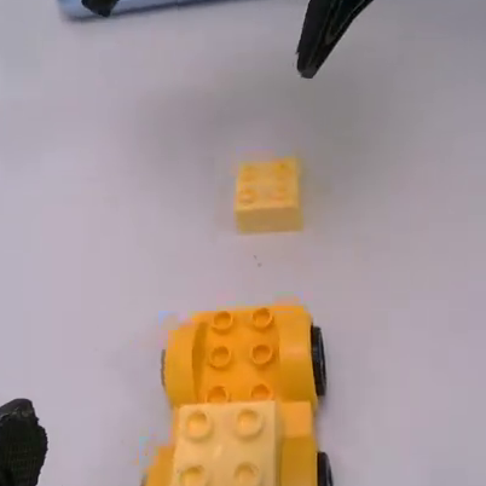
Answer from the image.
What direction, left or right, puts the gripper in line with the pale yellow block at (224, 485)? Answer in JSON. Answer: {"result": "left"}
Using the camera on the wrist, should the hand be nudged up or down to point right at the pale yellow block at (224, 485)? Answer in JSON. Answer: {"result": "down"}
How much more must the gripper move forward for its fingers to be level with the pale yellow block at (224, 485)? Give it in centimeters. Answer in JSON. Answer: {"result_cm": 2.4}
